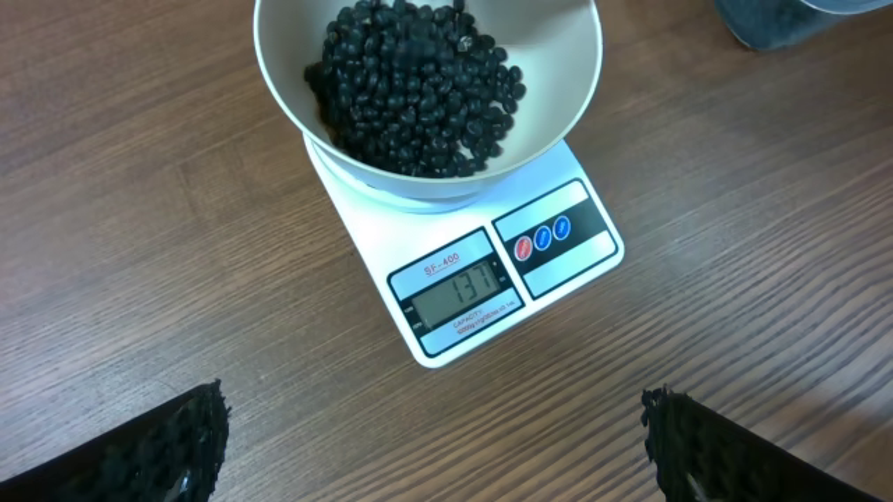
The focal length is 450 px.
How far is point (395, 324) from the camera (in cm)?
28.2
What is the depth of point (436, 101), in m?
0.26
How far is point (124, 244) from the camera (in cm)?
27.8
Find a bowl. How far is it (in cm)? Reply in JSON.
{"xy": [547, 29], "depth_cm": 26.2}
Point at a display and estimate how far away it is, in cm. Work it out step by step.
Location: (472, 285)
Edge pixels: (420, 314), (493, 273)
Size in the image = sqrt((493 - 420)^2 + (314 - 273)^2) = 84 px
Actual size ≈ 5.1 cm
Distance from the camera = focal length * actual size / size in the image = 450 * 5.1 / 84 = 27.3 cm
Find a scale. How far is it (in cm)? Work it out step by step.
Location: (476, 258)
Edge pixels: (363, 257), (568, 149)
Size in the image = sqrt((568 - 363)^2 + (257 - 149)^2) = 232 px
Actual size ≈ 14.9 cm
Distance from the camera = focal length * actual size / size in the image = 450 * 14.9 / 232 = 28.9 cm
